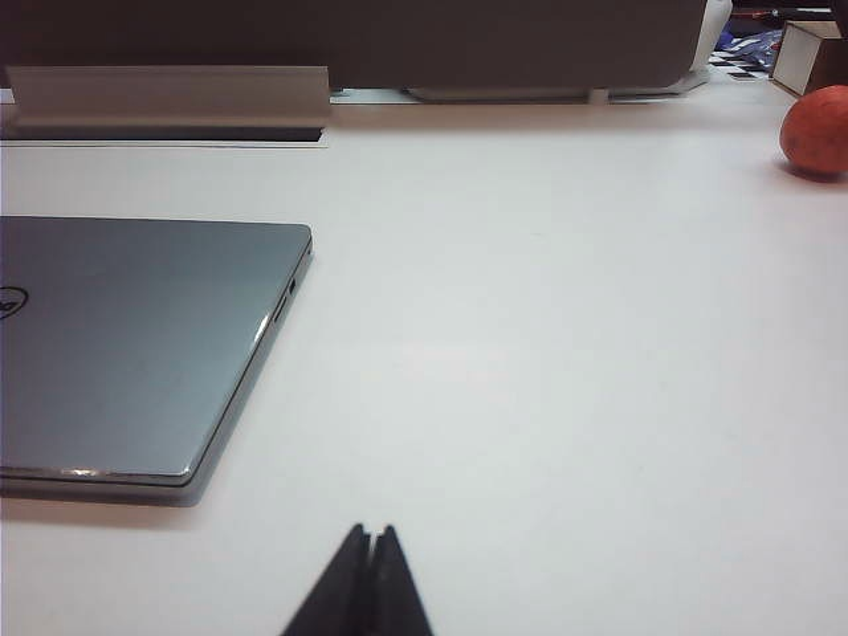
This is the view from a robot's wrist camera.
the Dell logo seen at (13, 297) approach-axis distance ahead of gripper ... 9.4 inches.
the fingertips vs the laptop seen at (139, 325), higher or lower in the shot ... Lower.
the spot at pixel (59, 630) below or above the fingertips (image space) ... Below.
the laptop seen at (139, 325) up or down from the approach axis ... Down.
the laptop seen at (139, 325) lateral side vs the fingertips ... Left.
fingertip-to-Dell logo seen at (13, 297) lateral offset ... Left: 9.5 inches.
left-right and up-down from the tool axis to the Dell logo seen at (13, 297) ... Left: 9.5 inches, then down: 3.7 inches.
